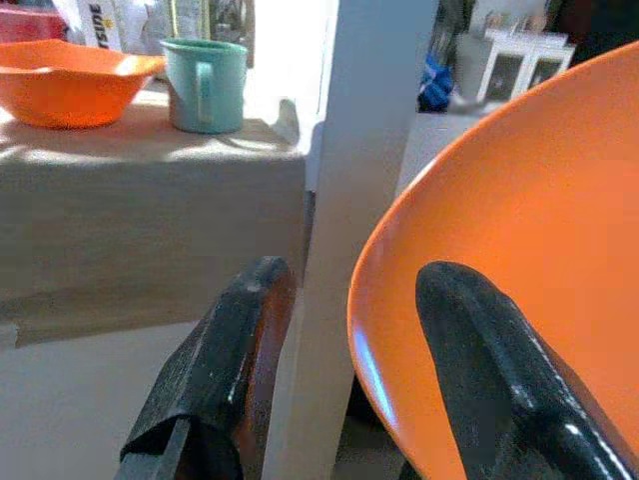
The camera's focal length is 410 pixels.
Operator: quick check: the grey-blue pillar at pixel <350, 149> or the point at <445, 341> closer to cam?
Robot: point at <445, 341>
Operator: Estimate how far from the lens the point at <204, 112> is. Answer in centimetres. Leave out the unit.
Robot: 39.8
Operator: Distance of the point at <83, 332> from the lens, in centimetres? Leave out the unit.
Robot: 39.1
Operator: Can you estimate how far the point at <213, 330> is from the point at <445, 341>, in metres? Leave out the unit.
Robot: 0.049
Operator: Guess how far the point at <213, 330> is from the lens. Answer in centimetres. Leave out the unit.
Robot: 6.9
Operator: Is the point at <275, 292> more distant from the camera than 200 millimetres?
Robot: No
